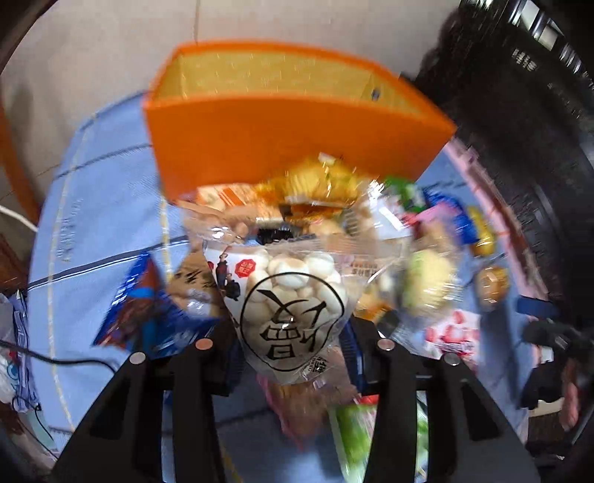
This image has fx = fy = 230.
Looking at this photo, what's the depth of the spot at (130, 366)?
55 mm

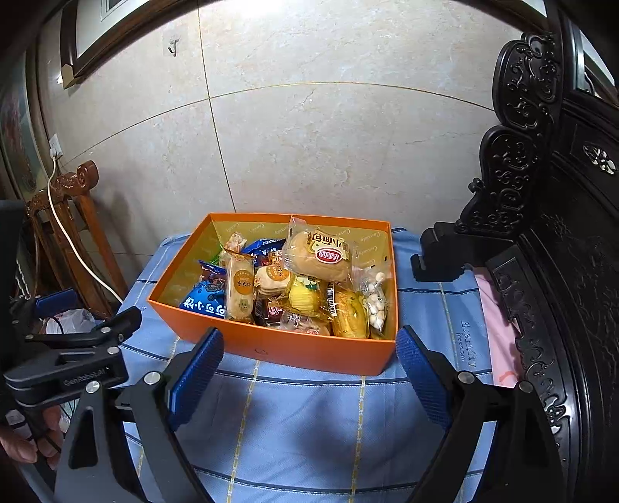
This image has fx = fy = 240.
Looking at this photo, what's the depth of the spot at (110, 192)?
480 mm

